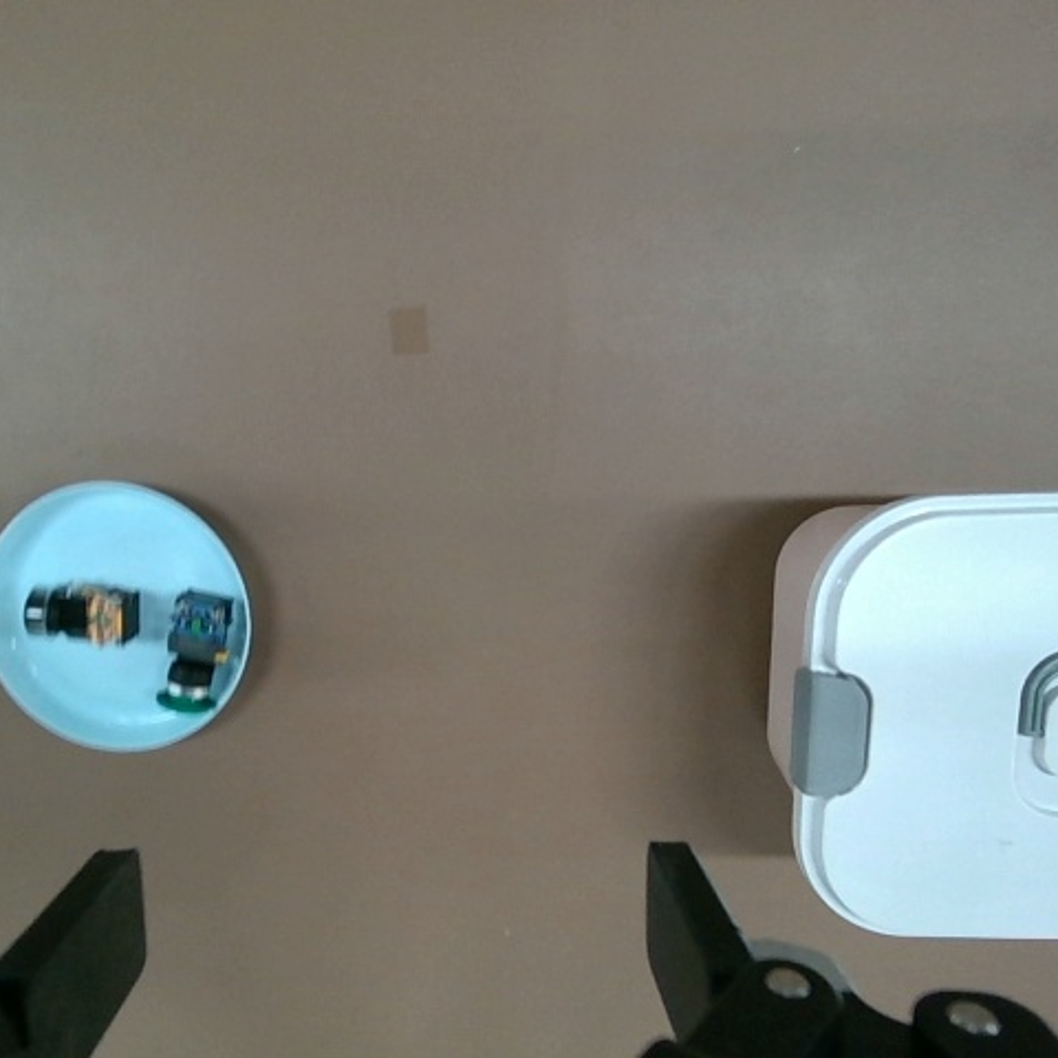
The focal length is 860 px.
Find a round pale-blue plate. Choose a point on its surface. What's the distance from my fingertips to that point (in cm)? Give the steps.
Where the fingertips would meet: pixel (400, 861), depth ≈ 16.4 cm
Round pale-blue plate: pixel (117, 534), depth ≈ 57.9 cm
Ahead = object depth − fingertip depth = 57.9 − 16.4 = 41.5 cm
Right of the fingertips ≈ -21.8 cm
Down from the fingertips ≈ -6.5 cm
Total distance = √(ahead² + right² + down²) = √(41.5² + (-21.8)² + (-6.5)²) = 47.3 cm
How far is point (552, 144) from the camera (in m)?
0.53
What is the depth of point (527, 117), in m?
0.53
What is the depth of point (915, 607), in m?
0.41
